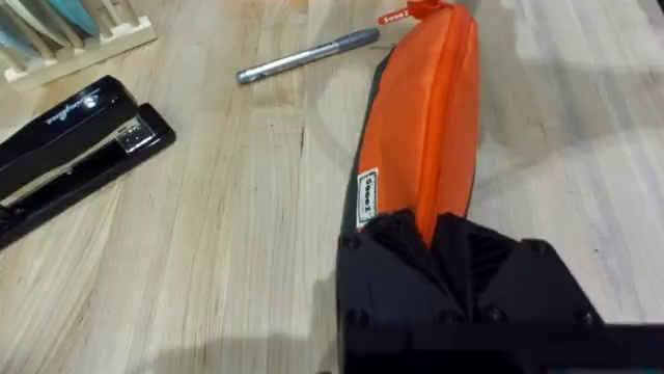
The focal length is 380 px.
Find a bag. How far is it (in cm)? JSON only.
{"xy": [413, 170], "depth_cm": 19.6}
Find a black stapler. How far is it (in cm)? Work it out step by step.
Pixel: (100, 133)
Edge pixels: (41, 116), (89, 194)
Size in pixels = √((89 − 41)² + (194 − 116)²) = 92 px
True size ≈ 6.4 cm
Depth = focal length × true size ÷ size in pixels = 380 × 6.4 ÷ 92 = 26.4 cm
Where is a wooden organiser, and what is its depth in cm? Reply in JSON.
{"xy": [128, 32], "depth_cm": 34.0}
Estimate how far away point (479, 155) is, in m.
0.32
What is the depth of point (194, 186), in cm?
29.4
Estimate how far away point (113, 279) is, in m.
0.26
